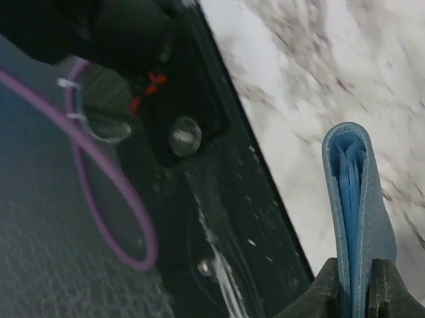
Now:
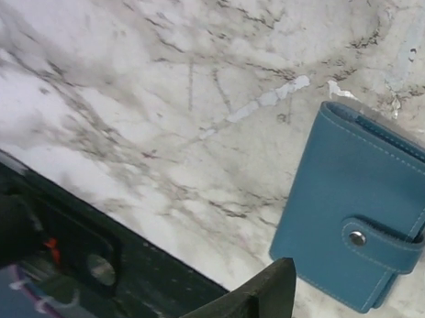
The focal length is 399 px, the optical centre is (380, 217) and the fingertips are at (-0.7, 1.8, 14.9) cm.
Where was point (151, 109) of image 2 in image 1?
[386, 55]
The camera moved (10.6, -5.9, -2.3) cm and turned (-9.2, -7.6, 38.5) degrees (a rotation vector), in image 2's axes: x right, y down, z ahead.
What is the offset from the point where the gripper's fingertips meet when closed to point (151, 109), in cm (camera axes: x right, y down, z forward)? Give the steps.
In image 1: (386, 55)
Lens distortion: small
Without the rotation = (386, 55) rotated by (9.2, 7.6, -38.5) degrees = (306, -2)
Disparity in x = 306 - 151 = 155 px
Pixels from centre = 306 - 380 = -74 px
Depth = (focal length * move right - pixels from centre * move ahead) / disparity = (399 * 10.6 - (-74) * (-2.3)) / 155 = (4229.4 - 170.2) / 155 = 4059.2 / 155 = 26.2 cm
Right of the camera ~ -15.2 cm
Down from the camera ~ -7.2 cm
Offset = (right, down, depth) - fingertips = (-15.2, -7.2, 26.2) - (-0.7, 1.8, 14.9) = (-14.5, -9.0, 11.3) cm
Would the fingertips close on that exact spot? no
